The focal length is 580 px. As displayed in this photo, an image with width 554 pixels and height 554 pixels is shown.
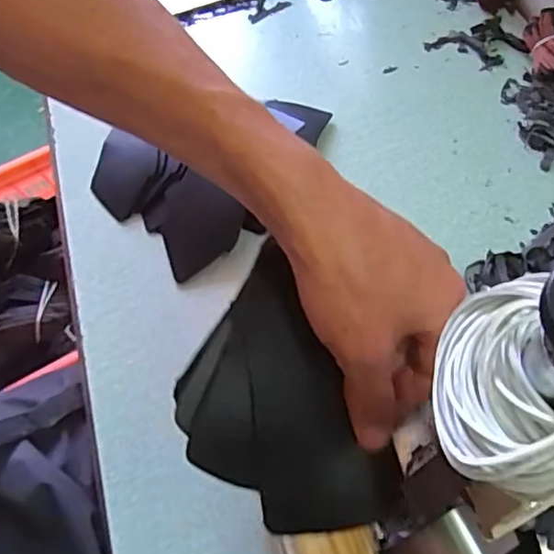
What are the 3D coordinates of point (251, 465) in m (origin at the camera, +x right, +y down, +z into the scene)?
(-0.009, 0.083, 0.296)

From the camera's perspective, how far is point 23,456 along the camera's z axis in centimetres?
49.1

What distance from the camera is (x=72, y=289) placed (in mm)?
566

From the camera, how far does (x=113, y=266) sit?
0.567 metres

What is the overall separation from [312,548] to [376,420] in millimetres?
64

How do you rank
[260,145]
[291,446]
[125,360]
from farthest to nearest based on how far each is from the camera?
1. [125,360]
2. [291,446]
3. [260,145]

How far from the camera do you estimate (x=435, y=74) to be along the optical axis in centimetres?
61.2

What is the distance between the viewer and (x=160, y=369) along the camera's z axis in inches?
20.41

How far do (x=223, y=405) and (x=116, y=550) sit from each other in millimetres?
225

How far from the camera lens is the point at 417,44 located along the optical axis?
0.630 metres

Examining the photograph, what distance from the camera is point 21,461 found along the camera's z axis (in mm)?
489

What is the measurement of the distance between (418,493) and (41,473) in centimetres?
30.2

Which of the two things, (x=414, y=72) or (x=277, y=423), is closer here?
(x=277, y=423)

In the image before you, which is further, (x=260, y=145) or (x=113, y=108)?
(x=113, y=108)

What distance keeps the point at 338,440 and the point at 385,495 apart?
0.033 meters

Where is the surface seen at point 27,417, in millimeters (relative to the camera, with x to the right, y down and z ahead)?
(-188, 102, 522)

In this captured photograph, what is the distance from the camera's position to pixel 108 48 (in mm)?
249

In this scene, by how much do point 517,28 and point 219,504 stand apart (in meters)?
0.572

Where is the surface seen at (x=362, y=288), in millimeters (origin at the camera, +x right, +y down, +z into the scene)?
(38, 4, 255)

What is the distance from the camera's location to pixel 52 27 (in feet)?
0.820

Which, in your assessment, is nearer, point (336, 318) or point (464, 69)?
point (336, 318)

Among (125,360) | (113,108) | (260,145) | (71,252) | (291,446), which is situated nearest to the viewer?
(260,145)

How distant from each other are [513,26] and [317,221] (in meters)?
0.533
